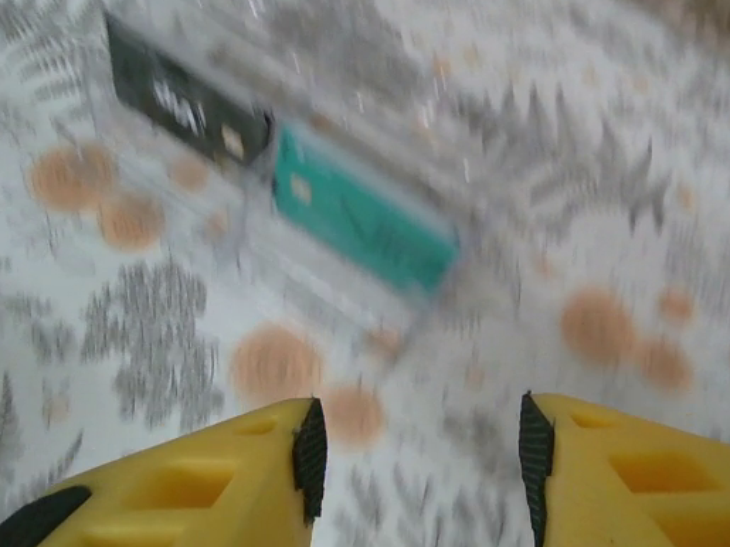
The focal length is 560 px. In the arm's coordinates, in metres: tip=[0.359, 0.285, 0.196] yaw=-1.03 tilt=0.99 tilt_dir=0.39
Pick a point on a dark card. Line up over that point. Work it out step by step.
Dark card: at (184, 98)
Going straight down, the gripper lands at: (336, 494)
Offset right in the picture ≈ -0.083 m
Offset up in the picture ≈ 0.158 m
Picture right, in the arm's axes = (cos(yaw), sin(yaw)) = (cos(-1.03), sin(-1.03)) = (0.515, -0.857)
Picture up, in the arm's axes = (-sin(yaw), cos(yaw)) = (0.857, 0.515)
Move = offset right × picture right + offset up × picture up = -0.083 × (0.515, -0.857) + 0.158 × (0.857, 0.515) = (0.093, 0.153) m
New position = tip + move = (0.359, 0.285) + (0.093, 0.153) = (0.452, 0.438) m
Distance to move = √(0.093² + 0.153²) = 0.179 m
Lined up already (within 0.02 m)? 0.179 ≥ 0.02, so no
